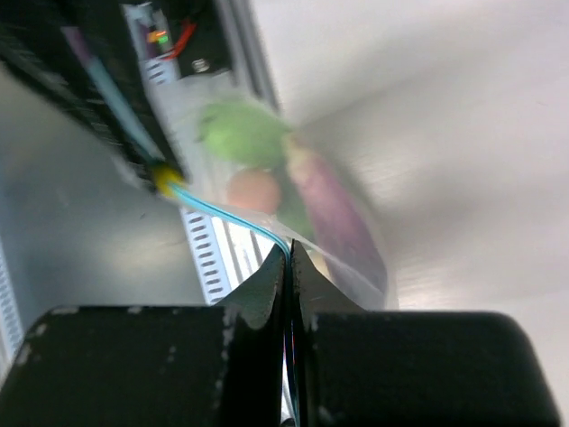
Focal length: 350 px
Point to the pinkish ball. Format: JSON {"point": [254, 190]}
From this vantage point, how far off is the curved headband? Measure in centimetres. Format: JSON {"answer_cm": null}
